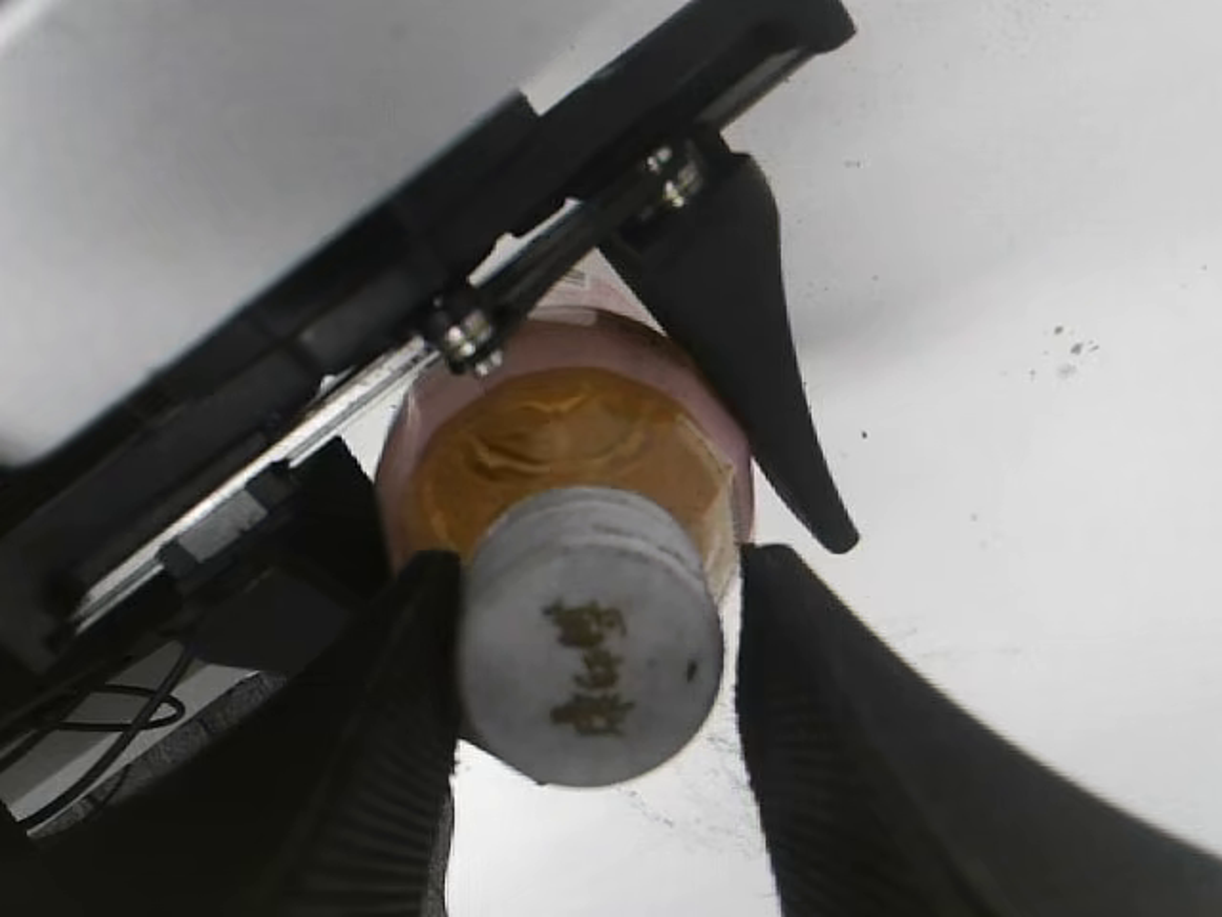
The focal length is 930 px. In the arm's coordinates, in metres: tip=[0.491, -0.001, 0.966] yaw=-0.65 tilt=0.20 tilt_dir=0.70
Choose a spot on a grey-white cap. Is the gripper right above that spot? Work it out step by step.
Grey-white cap: pixel (594, 660)
Going straight down, the gripper lands at: (607, 620)
Offset right in the picture ~ -0.002 m
Offset up in the picture ~ 0.006 m (measured parallel to the ground, though from here the point appears below the landing spot)
Picture right, in the arm's axes = (cos(yaw), sin(yaw)) = (cos(-0.65), sin(-0.65)) = (0.796, -0.605)
Picture up, in the arm's axes = (-sin(yaw), cos(yaw)) = (0.605, 0.796)
Move = offset right * picture right + offset up * picture up = -0.002 * (0.796, -0.605) + 0.006 * (0.605, 0.796) = (0.002, 0.006) m
Target = tip + move = (0.491, -0.001) + (0.002, 0.006) = (0.493, 0.005) m
Distance to move = sqrt(0.002**2 + 0.006**2) = 0.006 m
Lined up (within 0.02 m)? 0.006 < 0.02, so yes
